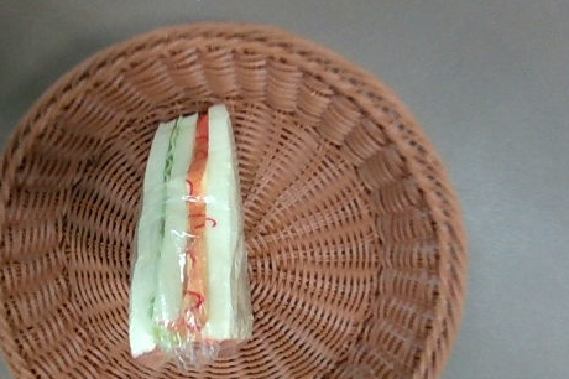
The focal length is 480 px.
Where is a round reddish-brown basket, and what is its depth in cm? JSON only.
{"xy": [356, 235], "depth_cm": 31.5}
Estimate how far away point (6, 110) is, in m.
0.341
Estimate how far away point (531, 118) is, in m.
0.306
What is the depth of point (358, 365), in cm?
32.0
